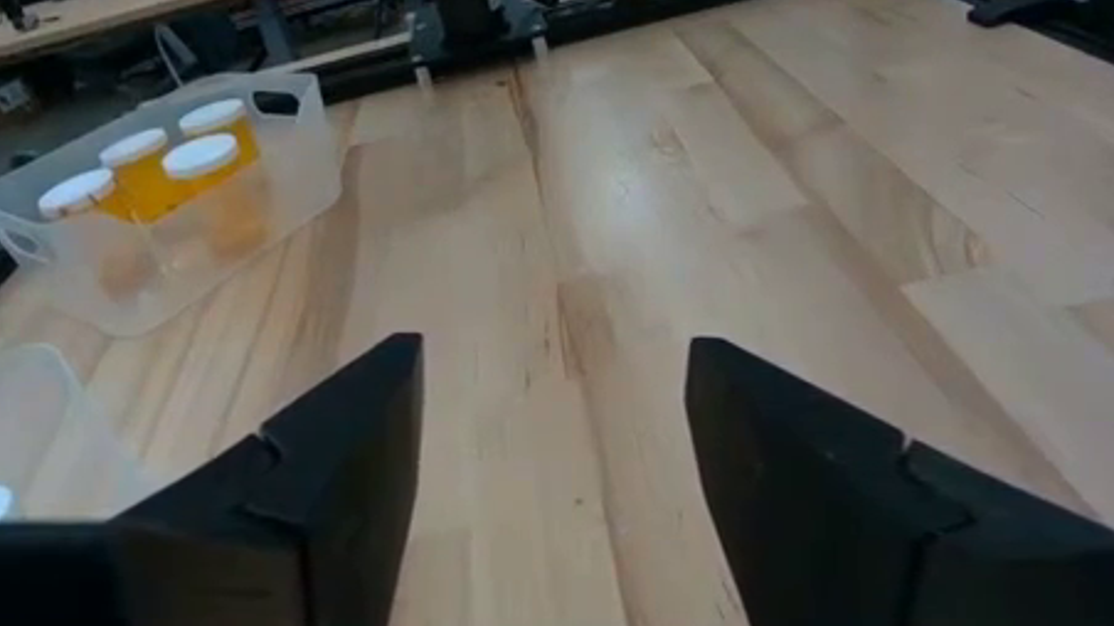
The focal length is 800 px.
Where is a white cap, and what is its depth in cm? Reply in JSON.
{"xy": [205, 156], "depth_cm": 48.2}
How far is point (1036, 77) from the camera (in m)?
0.458
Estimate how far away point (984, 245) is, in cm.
34.2
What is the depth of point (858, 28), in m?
0.585
